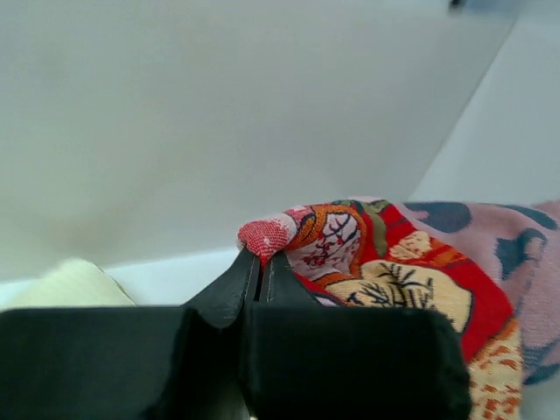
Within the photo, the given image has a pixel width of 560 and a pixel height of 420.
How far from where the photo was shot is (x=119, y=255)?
0.692 meters

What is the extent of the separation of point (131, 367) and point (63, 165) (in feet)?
1.862

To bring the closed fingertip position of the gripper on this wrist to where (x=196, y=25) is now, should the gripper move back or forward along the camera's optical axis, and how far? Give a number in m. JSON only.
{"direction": "forward", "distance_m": 0.277}

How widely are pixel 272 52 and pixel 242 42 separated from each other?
47 mm

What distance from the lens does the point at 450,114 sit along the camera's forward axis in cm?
72.1

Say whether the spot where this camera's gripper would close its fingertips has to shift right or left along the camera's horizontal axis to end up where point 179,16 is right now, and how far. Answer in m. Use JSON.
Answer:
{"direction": "left", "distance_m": 0.115}

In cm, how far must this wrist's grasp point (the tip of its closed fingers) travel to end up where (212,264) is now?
63.6

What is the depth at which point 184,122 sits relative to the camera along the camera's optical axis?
51.8 cm

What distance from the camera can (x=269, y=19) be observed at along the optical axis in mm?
453

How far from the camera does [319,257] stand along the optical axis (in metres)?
0.174

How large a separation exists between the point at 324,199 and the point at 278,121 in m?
0.265

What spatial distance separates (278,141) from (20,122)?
374mm

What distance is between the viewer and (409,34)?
544 millimetres

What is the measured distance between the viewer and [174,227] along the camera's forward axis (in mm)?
686

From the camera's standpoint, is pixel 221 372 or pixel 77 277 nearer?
pixel 221 372

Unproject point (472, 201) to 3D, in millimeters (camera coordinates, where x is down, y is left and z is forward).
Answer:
(-25, -426, 753)

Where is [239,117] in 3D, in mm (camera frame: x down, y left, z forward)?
(-152, 65, 547)

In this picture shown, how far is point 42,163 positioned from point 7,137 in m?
0.053

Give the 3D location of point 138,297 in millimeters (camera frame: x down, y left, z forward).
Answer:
(165, 276, 667)

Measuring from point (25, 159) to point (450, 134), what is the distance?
31.67 inches

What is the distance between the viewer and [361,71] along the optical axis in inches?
22.17

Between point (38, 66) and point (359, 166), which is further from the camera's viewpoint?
point (359, 166)

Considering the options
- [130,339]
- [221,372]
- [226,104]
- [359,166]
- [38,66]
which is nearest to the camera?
[130,339]

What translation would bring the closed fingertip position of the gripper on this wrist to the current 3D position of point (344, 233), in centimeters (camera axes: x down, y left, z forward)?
(-0.6, -4.0, 3.5)

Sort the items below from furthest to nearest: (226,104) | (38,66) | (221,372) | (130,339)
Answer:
(226,104), (38,66), (221,372), (130,339)

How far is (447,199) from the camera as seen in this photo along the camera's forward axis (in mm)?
816

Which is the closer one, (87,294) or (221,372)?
(221,372)
